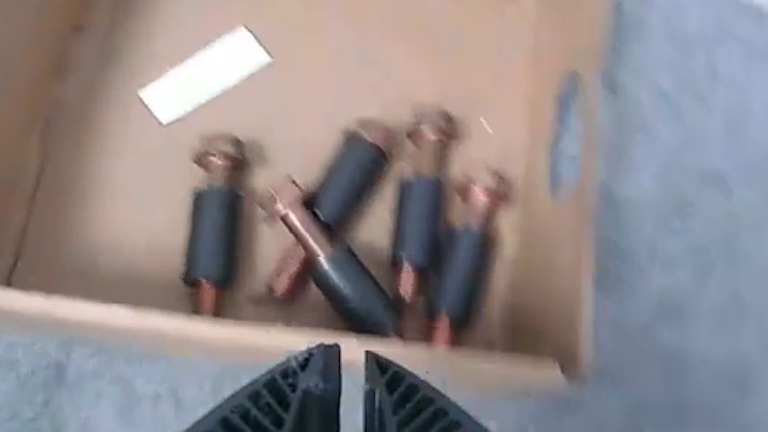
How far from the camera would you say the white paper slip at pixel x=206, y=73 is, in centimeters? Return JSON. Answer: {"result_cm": 26.7}
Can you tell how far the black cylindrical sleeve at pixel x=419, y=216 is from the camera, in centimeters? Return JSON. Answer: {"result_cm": 24.0}
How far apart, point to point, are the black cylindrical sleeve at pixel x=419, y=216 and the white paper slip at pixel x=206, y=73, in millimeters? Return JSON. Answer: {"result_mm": 108}
